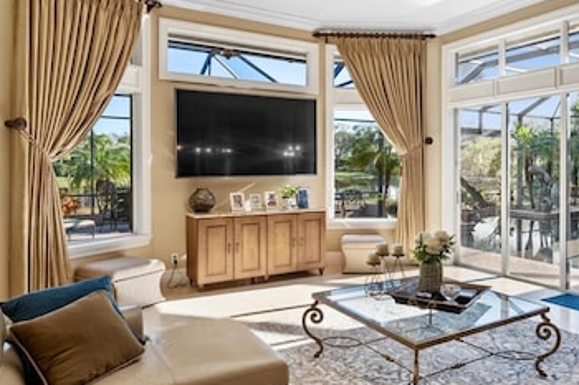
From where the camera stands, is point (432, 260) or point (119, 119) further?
point (119, 119)

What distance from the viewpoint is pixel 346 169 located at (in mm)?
6250

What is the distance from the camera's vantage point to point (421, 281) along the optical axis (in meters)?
3.17

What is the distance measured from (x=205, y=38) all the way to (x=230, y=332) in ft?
12.7

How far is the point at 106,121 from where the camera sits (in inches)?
200

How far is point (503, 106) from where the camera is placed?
518cm

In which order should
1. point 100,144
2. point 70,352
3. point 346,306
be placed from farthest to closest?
point 100,144
point 346,306
point 70,352

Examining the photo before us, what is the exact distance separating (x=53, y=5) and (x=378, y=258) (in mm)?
3443

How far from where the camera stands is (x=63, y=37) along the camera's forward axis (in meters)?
4.32

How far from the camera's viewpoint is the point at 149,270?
4.64 m

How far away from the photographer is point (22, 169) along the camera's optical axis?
425cm

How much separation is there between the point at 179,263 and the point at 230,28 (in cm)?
272

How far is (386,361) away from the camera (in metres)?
3.23

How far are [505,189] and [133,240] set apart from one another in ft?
13.5

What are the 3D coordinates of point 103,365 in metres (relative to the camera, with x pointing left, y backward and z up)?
(0.79, -2.25, -0.75)

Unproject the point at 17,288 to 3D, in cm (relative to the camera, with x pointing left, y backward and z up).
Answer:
(215, -425, -76)

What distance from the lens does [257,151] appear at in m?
5.67

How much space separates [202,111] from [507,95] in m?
3.45

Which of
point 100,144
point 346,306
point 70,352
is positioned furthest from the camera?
point 100,144

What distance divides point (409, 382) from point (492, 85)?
3725 mm

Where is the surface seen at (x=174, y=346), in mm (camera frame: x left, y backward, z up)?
(554, -2543, -768)

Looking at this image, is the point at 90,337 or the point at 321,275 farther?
the point at 321,275

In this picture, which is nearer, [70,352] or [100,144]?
[70,352]
